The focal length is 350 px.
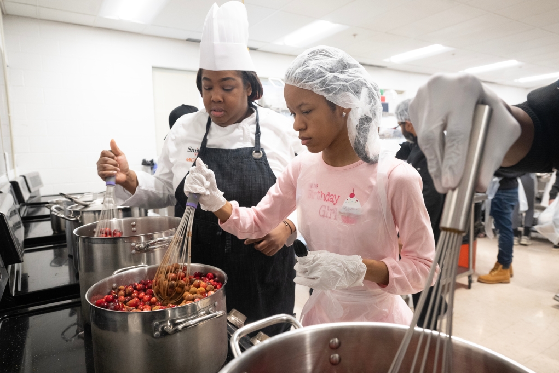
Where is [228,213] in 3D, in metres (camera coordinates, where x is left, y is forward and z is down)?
(0.16, 1.12, 0.09)

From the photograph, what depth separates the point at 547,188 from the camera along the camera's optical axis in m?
4.74

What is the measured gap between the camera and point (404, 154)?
311 cm

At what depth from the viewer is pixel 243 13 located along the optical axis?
1481mm

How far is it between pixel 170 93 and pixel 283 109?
6.86ft

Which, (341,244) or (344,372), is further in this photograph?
(341,244)

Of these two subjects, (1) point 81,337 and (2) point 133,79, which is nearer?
(1) point 81,337

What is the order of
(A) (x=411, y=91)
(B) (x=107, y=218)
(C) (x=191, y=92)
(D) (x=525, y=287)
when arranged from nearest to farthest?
1. (B) (x=107, y=218)
2. (D) (x=525, y=287)
3. (C) (x=191, y=92)
4. (A) (x=411, y=91)

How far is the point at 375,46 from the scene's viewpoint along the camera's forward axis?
5.49 metres

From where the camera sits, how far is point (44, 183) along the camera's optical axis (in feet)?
13.7

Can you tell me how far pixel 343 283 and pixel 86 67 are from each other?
458cm

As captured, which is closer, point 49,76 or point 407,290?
point 407,290

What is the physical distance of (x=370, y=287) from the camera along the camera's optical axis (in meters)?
0.98

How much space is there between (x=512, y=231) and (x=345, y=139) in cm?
345

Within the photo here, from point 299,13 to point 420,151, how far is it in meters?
2.50

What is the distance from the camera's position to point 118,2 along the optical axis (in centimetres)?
365

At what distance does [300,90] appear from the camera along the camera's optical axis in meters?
1.05

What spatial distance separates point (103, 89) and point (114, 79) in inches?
7.3

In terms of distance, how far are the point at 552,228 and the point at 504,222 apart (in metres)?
0.65

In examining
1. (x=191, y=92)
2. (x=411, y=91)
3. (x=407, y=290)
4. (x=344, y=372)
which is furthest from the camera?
(x=411, y=91)

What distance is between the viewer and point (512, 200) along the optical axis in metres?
3.67

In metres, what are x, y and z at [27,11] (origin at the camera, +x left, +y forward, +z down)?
(2.69, 3.74, -1.87)

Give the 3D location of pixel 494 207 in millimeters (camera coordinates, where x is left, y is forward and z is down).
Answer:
(-2307, 3762, 229)
